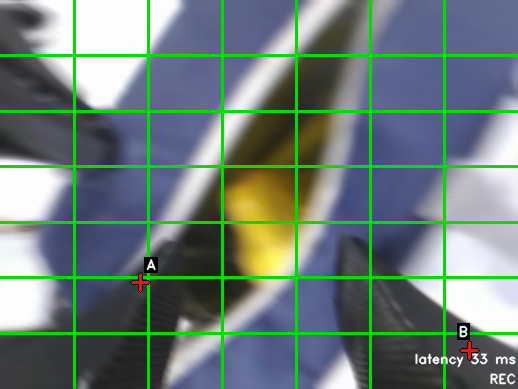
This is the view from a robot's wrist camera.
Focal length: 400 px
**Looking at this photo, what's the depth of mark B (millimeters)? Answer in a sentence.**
The distance between the camera and mark B comes out to 66 millimetres.

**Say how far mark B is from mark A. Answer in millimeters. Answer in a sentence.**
The distance separating mark B and mark A is roughly 66 millimetres.

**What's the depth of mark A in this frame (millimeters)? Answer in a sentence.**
The distance between the lens and mark A is 90 millimetres.

